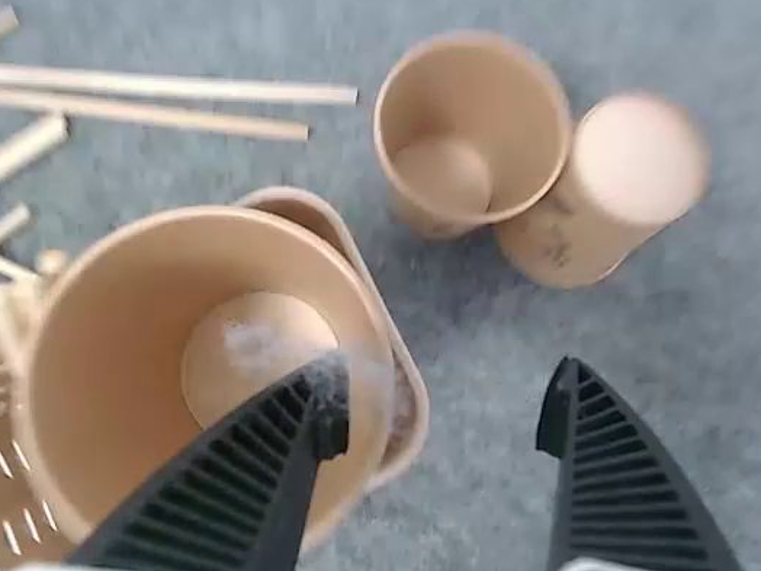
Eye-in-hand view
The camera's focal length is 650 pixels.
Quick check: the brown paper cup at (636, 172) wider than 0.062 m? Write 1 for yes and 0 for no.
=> 0
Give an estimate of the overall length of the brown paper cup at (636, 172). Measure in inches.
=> 3.9 in
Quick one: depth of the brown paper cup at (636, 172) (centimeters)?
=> 26.1 cm
